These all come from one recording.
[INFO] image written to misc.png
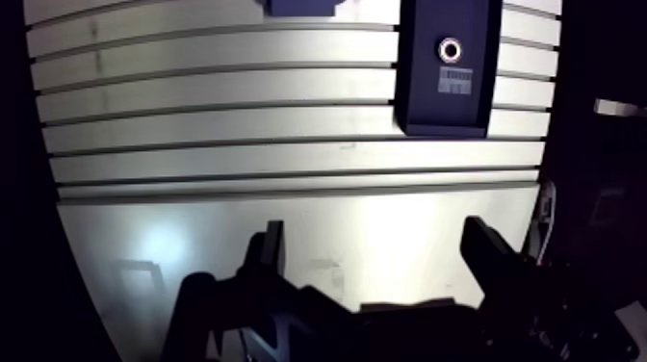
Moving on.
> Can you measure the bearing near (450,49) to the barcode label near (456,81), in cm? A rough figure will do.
5 cm.
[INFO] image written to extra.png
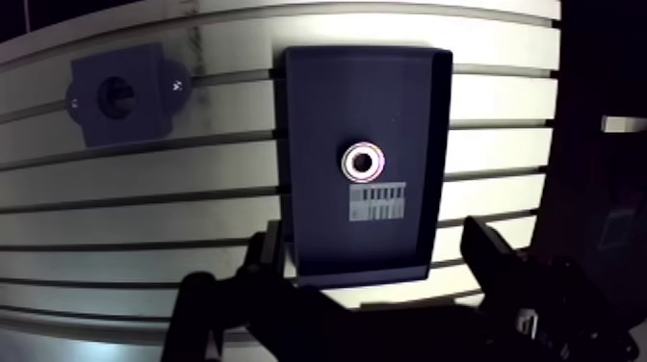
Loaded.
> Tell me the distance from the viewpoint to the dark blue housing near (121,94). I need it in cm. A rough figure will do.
27 cm.
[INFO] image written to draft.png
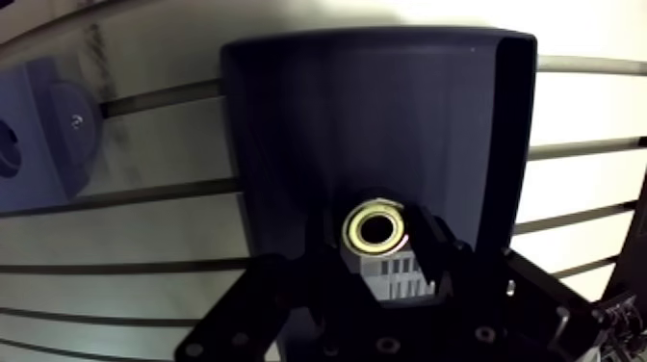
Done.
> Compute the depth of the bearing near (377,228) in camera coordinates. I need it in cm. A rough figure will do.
18 cm.
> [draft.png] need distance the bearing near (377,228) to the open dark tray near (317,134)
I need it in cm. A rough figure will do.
6 cm.
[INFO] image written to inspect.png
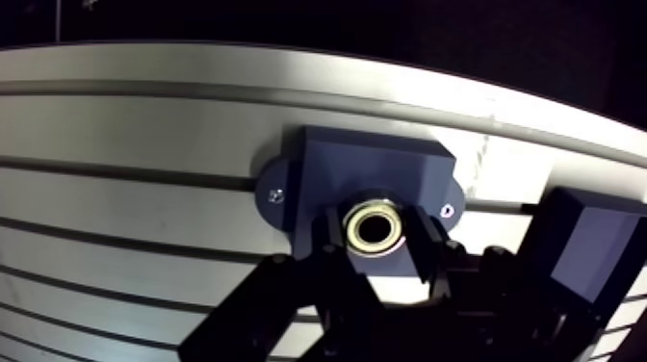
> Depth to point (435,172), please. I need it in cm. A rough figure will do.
18 cm.
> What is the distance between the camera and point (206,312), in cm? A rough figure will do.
24 cm.
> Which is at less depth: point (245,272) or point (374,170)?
Point (374,170).
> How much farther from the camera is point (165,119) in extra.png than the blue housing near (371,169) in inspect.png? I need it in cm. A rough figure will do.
10 cm.
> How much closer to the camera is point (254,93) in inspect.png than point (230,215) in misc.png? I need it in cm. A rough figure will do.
34 cm.
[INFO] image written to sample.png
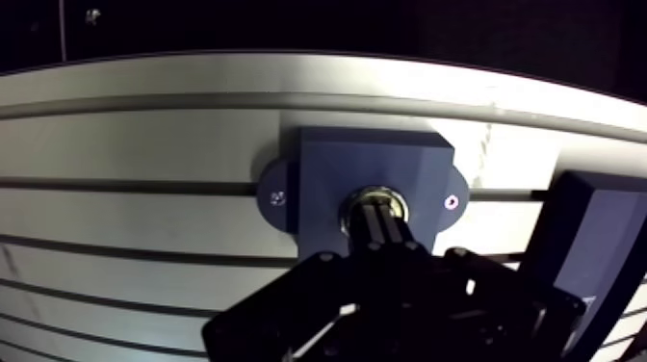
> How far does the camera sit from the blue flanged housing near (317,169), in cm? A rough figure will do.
17 cm.
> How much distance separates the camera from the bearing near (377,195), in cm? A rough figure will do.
17 cm.
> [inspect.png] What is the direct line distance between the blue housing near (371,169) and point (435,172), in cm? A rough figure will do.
3 cm.
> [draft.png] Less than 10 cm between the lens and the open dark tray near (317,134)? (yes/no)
No.
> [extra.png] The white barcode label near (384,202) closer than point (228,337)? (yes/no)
Yes.
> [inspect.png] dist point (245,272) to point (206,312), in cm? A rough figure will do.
5 cm.
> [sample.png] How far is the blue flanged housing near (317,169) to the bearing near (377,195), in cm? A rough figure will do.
3 cm.
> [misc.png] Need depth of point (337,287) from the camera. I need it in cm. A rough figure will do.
59 cm.
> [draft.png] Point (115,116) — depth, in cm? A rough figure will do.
17 cm.
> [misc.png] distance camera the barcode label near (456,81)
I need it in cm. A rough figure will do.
46 cm.
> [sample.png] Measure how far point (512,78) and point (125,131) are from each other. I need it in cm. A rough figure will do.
21 cm.
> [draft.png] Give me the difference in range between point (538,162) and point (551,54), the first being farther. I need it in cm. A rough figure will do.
3 cm.
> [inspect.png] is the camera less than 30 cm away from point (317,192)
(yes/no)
Yes.
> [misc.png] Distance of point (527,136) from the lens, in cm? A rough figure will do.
51 cm.
